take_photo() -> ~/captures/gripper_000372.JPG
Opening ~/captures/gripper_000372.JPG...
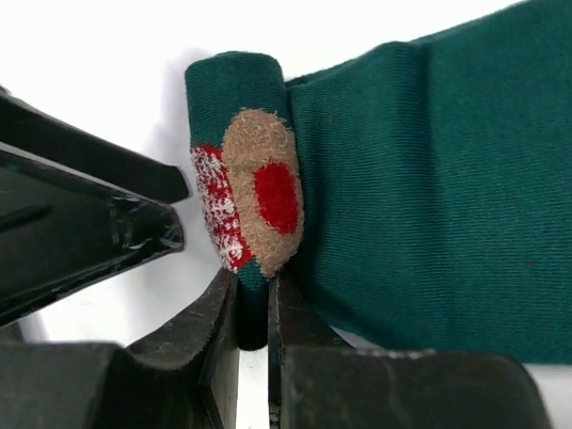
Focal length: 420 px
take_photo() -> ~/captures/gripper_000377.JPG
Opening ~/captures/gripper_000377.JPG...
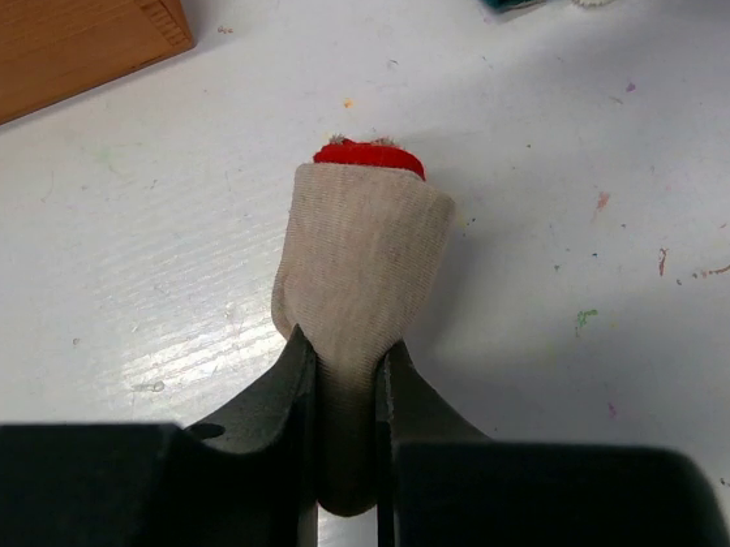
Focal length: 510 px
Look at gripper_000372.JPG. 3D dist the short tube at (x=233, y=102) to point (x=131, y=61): 0.128 m.
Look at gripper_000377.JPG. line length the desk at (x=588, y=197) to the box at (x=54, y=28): 0.179 m.
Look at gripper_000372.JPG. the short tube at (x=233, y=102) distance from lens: 0.123 m.
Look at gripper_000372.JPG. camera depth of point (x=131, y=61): 0.221 m.
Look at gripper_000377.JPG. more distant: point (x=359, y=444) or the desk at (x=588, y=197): The desk at (x=588, y=197).
